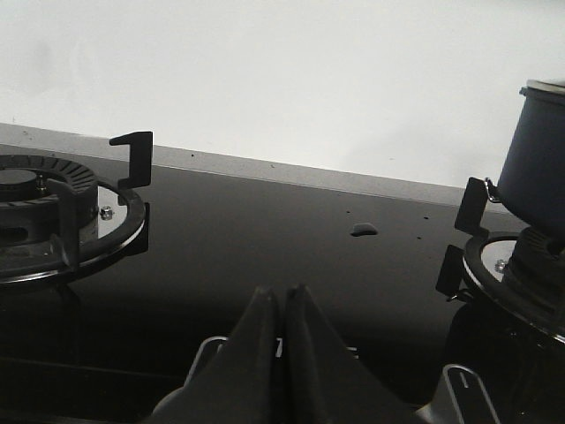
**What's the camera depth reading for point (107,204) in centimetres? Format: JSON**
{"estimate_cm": 36}

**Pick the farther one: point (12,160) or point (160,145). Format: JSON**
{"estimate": "point (160,145)"}

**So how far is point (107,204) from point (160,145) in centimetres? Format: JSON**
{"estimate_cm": 21}

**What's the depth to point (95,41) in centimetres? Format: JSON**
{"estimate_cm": 51}

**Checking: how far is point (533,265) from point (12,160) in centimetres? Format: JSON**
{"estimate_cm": 40}

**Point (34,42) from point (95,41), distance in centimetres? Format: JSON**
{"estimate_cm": 7}

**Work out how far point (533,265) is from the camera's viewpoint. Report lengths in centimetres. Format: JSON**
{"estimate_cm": 32}

